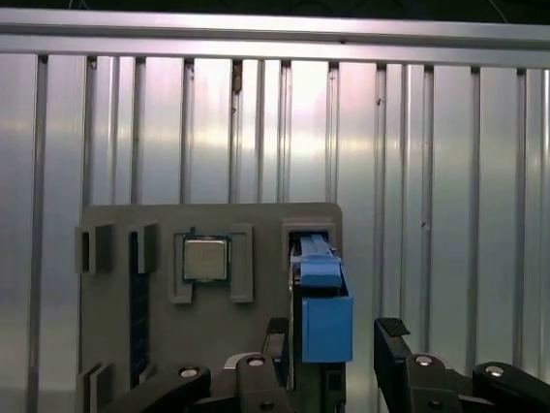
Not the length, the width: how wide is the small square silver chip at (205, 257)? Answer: 0.033 meters
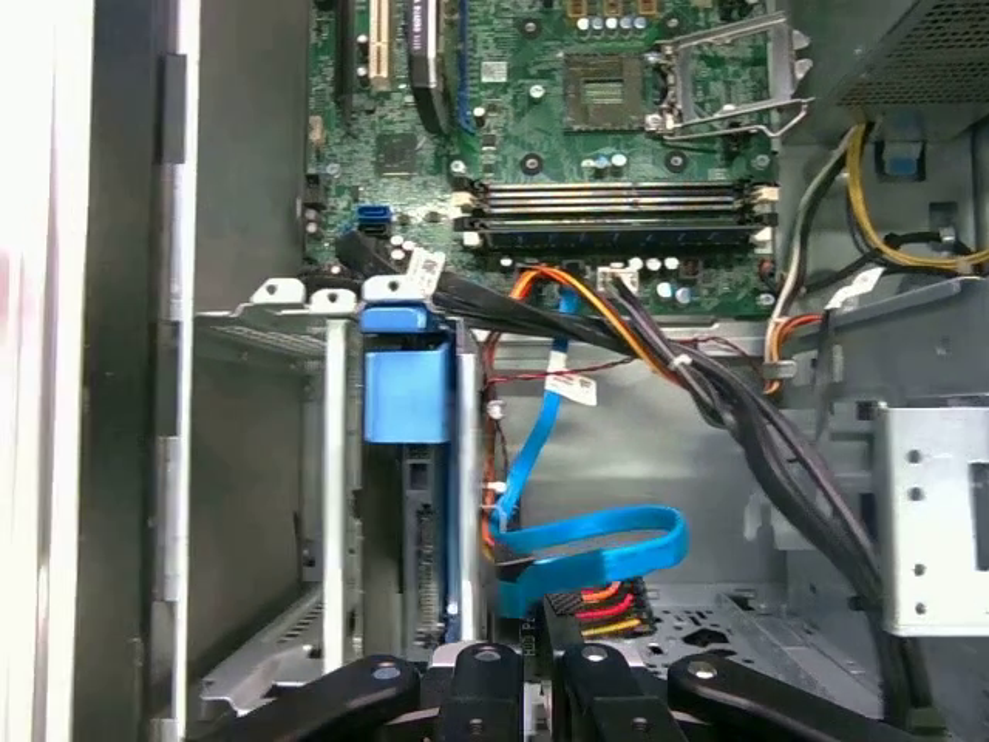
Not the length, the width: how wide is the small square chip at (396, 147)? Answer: 0.021 meters
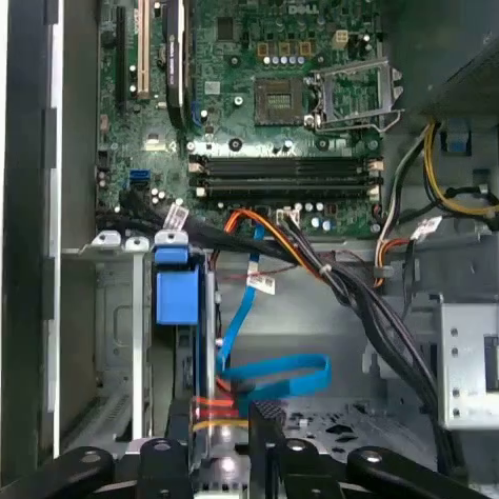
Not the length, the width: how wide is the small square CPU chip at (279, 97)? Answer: 0.042 meters
